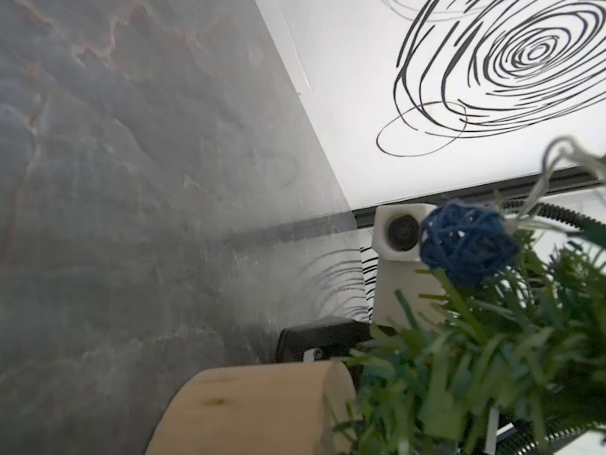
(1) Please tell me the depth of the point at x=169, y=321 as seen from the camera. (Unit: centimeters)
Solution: around 12.0 centimeters
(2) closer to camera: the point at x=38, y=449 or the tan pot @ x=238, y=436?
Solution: the point at x=38, y=449
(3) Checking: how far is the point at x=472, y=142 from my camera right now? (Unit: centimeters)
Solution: around 62.6 centimeters
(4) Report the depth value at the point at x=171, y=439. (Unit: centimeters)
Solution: around 9.9 centimeters
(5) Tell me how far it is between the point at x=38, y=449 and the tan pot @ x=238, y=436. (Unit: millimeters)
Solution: around 47 millimeters
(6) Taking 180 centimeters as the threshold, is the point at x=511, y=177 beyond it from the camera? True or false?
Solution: false
